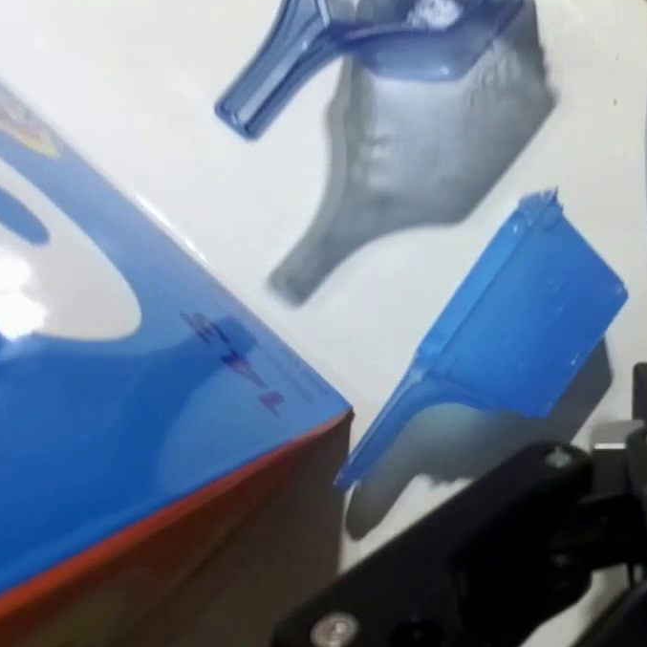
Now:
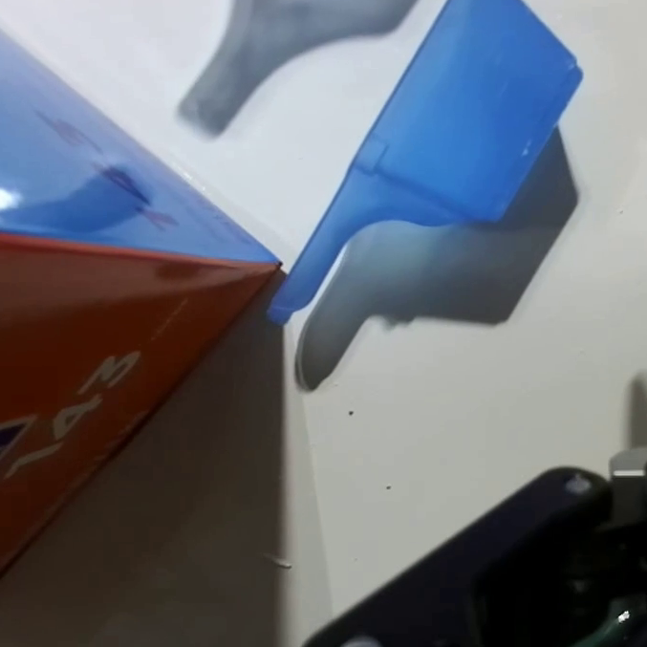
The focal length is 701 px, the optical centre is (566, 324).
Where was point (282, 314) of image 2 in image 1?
[346, 483]
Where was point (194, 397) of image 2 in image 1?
[253, 535]
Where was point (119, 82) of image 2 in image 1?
[220, 254]
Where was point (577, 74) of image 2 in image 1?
[623, 296]
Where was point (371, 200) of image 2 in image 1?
[433, 389]
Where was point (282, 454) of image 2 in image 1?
hidden
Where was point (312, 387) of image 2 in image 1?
[360, 536]
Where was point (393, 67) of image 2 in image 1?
[459, 259]
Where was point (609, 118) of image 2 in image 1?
[645, 310]
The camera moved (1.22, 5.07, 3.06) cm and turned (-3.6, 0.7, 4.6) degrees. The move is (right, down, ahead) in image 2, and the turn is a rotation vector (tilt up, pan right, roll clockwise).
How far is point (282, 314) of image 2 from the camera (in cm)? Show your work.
In image 1: (346, 483)
Lens distortion: small
With the camera's turn undone = (346, 483) rotated by (3.6, -0.7, -4.6) degrees = (351, 455)
Disparity in y = 455 - 314 = 141 px
Pixels from centre = 455 - 324 = 131 px
Depth = (focal length * move down - pixels from centre * move ahead) / disparity = (701 * 5.07 - 131 * 3.06) / 141 = (3554.07 - 400.86) / 141 = 3153.21 / 141 = 22.4 cm
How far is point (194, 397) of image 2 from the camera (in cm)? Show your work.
In image 1: (253, 535)
Lens distortion: small
With the camera's turn undone = (253, 535) rotated by (3.6, -0.7, -4.6) degrees = (264, 513)
Disparity in y = 513 - 397 = 116 px
Pixels from centre = 513 - 324 = 189 px
Depth = (focal length * move down - pixels from centre * move ahead) / disparity = (701 * 5.07 - 189 * 3.06) / 116 = (3554.07 - 578.34) / 116 = 2975.73 / 116 = 25.7 cm
